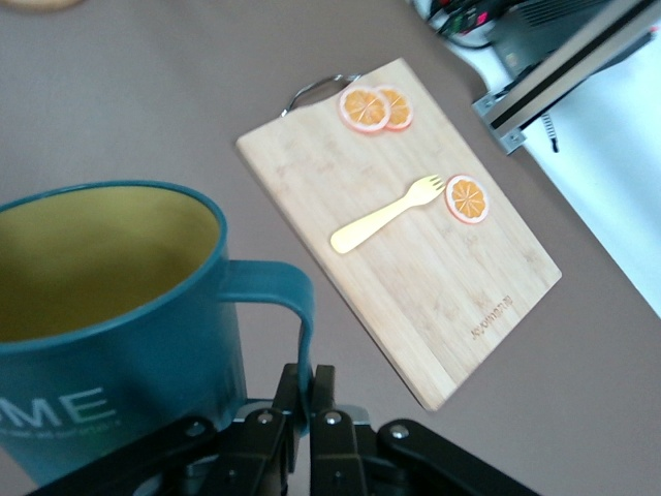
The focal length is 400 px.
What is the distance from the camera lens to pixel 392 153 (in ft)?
1.46

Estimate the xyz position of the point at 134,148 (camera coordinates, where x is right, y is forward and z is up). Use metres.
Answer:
(-0.189, 0.377, 0.099)

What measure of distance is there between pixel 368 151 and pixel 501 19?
0.31 m

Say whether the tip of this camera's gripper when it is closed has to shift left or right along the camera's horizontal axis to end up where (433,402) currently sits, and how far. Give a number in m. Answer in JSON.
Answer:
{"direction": "right", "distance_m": 0.107}

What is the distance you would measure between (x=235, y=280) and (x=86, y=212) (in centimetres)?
6.0

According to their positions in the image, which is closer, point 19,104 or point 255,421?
point 255,421

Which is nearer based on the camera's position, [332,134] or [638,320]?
[332,134]

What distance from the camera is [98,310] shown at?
14.6 centimetres

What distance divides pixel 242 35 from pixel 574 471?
60.2 centimetres

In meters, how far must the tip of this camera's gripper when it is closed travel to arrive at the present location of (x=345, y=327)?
0.23

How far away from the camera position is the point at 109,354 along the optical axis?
0.09 metres

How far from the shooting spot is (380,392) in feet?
1.28

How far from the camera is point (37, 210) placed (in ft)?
0.41

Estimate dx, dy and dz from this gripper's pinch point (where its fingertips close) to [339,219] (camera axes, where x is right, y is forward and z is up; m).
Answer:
(0.016, 0.241, 0.095)

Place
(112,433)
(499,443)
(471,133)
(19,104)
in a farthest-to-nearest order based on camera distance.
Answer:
1. (471,133)
2. (499,443)
3. (19,104)
4. (112,433)

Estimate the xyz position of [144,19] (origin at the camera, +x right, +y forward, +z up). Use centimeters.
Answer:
(-19.8, 41.4, 24.3)

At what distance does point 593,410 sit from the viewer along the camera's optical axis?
458 mm

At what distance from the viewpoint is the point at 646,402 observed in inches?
19.08

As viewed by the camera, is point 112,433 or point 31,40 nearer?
point 112,433

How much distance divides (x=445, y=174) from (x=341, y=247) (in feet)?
0.54

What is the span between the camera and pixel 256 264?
124mm

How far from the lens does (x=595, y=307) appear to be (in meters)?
0.50

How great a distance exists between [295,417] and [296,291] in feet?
0.16

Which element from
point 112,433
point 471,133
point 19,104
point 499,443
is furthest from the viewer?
point 471,133

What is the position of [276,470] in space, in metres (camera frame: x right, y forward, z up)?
(-0.016, 0.110, -0.060)

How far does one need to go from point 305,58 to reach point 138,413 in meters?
0.45

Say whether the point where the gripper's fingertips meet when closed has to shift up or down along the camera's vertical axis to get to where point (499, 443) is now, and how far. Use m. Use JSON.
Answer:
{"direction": "down", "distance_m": 0.136}
